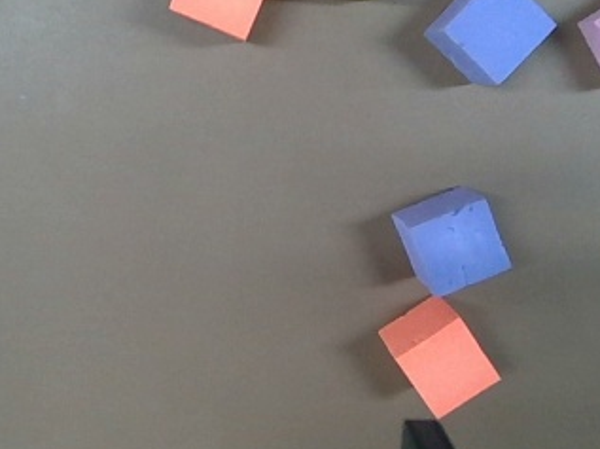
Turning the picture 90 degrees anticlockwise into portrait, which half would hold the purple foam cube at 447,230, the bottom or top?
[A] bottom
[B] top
[B] top
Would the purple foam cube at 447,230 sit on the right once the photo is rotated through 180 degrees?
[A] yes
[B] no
[B] no
